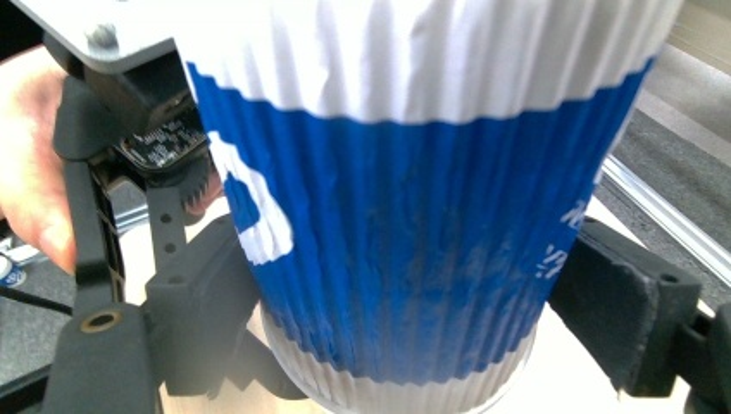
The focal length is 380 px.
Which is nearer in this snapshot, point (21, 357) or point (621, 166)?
point (21, 357)

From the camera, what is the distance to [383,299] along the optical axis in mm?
58

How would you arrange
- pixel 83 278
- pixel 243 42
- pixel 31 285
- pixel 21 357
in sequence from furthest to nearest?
pixel 31 285 > pixel 21 357 > pixel 83 278 > pixel 243 42

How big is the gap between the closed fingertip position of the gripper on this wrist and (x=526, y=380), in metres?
0.338

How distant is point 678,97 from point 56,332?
246.2 cm

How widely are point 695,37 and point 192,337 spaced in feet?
7.166

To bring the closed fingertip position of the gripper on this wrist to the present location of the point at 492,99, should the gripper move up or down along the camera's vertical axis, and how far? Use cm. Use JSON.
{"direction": "up", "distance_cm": 1.8}

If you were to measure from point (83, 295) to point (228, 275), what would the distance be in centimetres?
6.7

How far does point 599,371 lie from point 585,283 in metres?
0.370

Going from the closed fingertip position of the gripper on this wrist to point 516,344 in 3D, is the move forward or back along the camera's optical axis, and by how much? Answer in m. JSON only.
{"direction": "back", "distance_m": 0.040}

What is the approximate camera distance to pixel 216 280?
68 mm

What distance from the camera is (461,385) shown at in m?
0.072

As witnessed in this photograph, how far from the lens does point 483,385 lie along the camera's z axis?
0.245 ft

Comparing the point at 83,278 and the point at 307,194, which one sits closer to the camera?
the point at 307,194

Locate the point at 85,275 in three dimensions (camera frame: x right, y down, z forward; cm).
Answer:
(-8.1, 2.0, 10.8)

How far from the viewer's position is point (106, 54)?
0.293 ft

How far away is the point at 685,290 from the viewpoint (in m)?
0.064

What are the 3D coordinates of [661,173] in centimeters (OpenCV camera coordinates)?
(108.4, -12.1, 136.1)

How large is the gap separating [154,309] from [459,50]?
6.2 cm

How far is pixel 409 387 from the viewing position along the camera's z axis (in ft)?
0.231

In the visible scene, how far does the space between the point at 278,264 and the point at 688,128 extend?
1957 millimetres

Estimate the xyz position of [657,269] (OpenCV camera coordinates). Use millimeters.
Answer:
(54, 12, 68)

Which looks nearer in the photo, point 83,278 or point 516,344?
point 516,344

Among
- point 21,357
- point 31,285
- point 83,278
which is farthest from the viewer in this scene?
point 31,285

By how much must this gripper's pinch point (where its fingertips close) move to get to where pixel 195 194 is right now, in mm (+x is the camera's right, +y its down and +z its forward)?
(-70, -11, 24)

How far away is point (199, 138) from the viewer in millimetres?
132

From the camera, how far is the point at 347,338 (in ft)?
0.215
